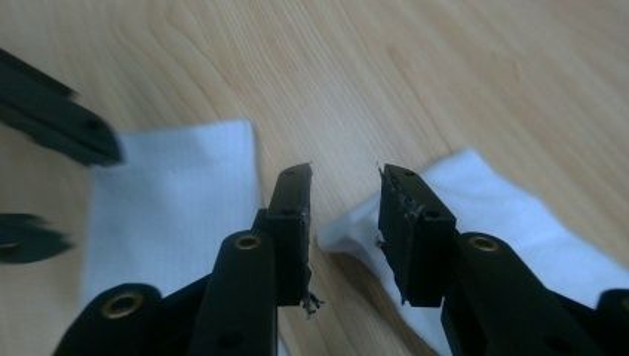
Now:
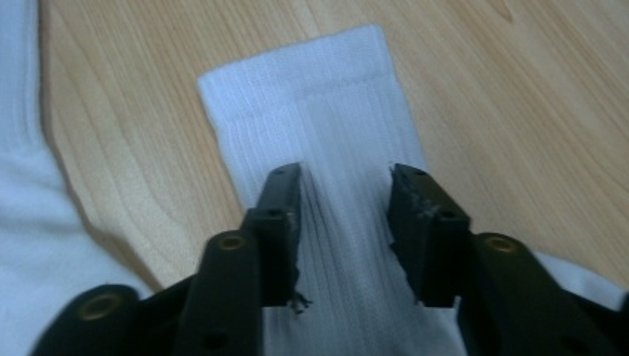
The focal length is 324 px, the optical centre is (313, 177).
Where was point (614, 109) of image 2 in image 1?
out of view
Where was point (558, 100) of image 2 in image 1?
out of view
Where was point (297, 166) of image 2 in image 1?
moved
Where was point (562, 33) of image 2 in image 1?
out of view
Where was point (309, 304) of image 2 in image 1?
moved
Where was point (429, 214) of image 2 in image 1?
on the gripper
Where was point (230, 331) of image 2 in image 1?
on the gripper
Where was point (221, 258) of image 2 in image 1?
on the gripper
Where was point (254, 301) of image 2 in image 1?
on the gripper
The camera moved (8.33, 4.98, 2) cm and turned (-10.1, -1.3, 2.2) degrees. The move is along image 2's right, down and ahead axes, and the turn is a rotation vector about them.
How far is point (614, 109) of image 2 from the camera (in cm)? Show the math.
In image 1: out of view, so can't triangulate
Depth by eye ≈ 12.7 cm
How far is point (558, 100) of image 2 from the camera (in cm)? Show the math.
In image 1: out of view, so can't triangulate
Depth by eye ≈ 12.6 cm
